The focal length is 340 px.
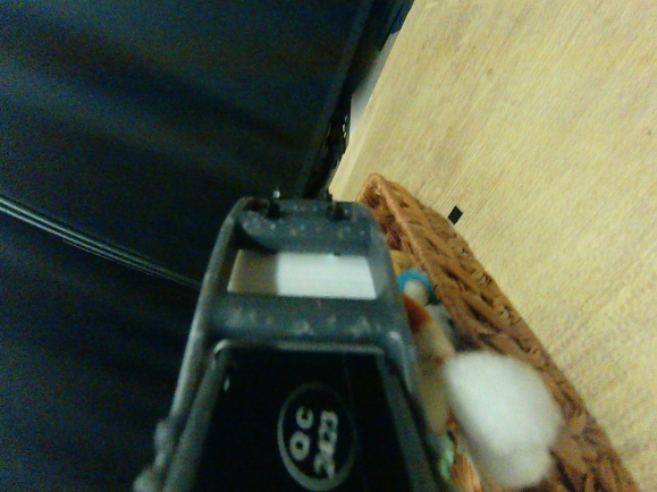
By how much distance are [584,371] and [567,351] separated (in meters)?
0.011

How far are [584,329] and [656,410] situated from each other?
0.041 metres

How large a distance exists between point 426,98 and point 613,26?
180 mm

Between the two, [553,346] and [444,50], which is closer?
[553,346]

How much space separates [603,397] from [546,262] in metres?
0.069

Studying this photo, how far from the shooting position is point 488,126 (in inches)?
10.52

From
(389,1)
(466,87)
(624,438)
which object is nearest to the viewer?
(624,438)

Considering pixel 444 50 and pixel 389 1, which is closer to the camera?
pixel 444 50

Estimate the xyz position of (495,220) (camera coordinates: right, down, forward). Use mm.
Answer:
(112, -18, 240)

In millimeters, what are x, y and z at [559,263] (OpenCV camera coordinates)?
(123, 9, 195)

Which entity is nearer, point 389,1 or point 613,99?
point 613,99

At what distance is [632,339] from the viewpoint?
0.158m

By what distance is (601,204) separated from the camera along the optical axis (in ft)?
0.596

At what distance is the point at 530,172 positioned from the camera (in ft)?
0.736

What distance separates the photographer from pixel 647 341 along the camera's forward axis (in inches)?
6.03

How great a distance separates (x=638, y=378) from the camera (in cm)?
15.3

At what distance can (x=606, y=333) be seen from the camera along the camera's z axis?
0.552 ft

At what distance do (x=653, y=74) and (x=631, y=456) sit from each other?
17.5 cm

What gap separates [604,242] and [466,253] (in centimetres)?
7.4

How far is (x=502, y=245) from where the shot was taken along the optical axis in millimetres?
231

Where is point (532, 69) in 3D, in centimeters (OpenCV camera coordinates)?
(14.3, -12.5, 24.1)

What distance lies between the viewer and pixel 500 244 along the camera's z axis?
0.232 meters

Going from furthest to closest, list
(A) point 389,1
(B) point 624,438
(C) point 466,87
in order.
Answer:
(A) point 389,1 → (C) point 466,87 → (B) point 624,438
